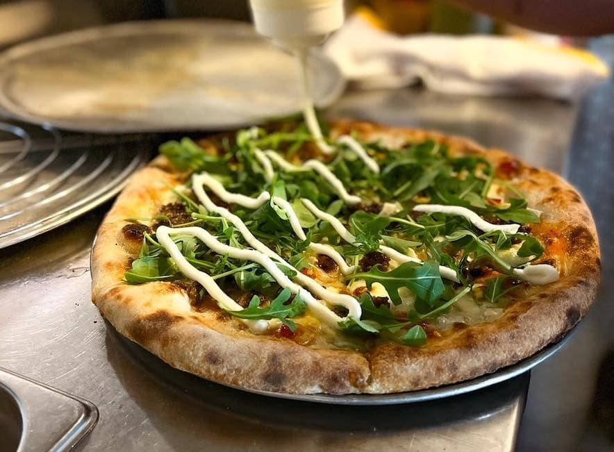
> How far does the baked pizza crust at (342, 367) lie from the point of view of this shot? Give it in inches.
22.8 inches.
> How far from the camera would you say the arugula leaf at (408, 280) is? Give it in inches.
24.7 inches.
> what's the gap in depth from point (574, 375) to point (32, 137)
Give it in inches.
9.2 inches.
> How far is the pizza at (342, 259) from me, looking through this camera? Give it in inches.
26.8 inches.
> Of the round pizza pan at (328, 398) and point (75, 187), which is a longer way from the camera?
Point (75, 187).
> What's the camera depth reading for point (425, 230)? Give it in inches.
27.8 inches.
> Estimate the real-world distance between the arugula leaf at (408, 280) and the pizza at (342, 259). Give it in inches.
2.6 inches.
